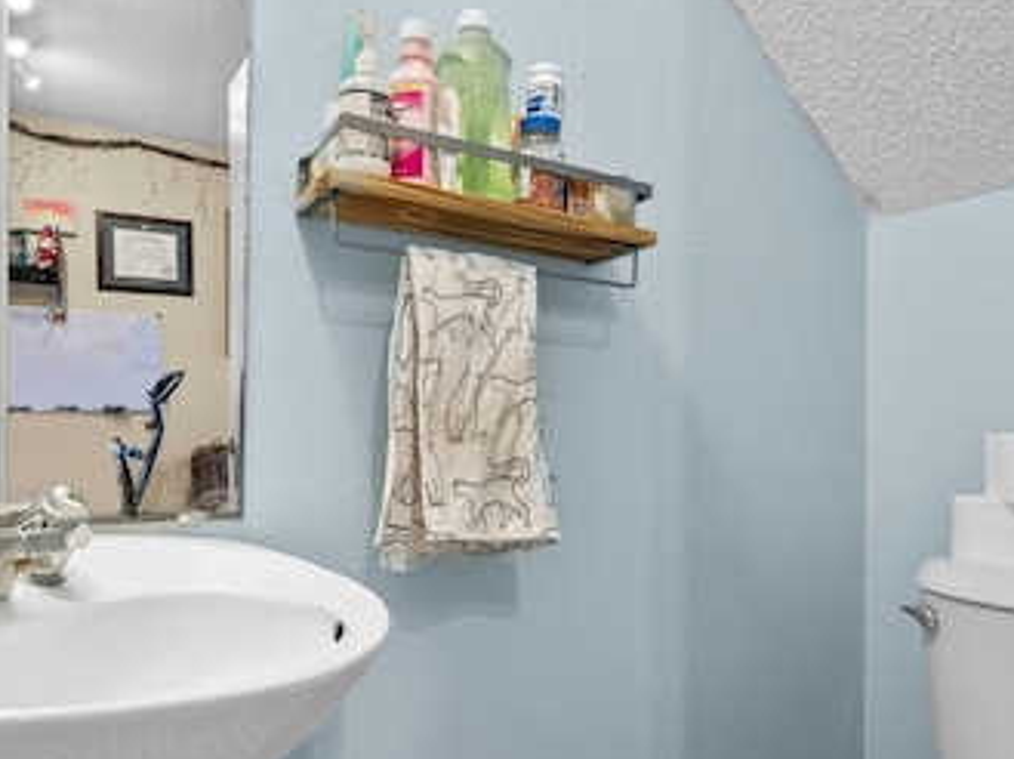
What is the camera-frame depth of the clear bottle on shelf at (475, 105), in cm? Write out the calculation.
Edges: (471, 8), (479, 197)
Real span across the view: about 23.5 cm
Span in pixels = sqrt((479 - 471)^2 + (197 - 8)^2) = 189 px
Focal length: about 840 px
Depth = focal length * real span / span in pixels = 840 * 23.5 / 189 = 104.4 cm
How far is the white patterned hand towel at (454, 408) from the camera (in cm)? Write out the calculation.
Edges: (436, 247), (464, 554)
Real span across the view: about 36.8 cm
Span in pixels = sqrt((464 - 436)^2 + (554 - 247)^2) = 308 px
Depth = focal length * real span / span in pixels = 840 * 36.8 / 308 = 100.4 cm
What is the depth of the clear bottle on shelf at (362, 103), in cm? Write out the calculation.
Edges: (363, 46), (366, 174)
Real span across the view: about 14.1 cm
Span in pixels = sqrt((366 - 363)^2 + (174 - 46)^2) = 128 px
Depth = focal length * real span / span in pixels = 840 * 14.1 / 128 = 92.5 cm
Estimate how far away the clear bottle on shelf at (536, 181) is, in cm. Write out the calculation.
Edges: (539, 108), (543, 208)
Real span across the view: about 12.3 cm
Span in pixels = sqrt((543 - 539)^2 + (208 - 108)^2) = 100 px
Depth = focal length * real span / span in pixels = 840 * 12.3 / 100 = 103.3 cm
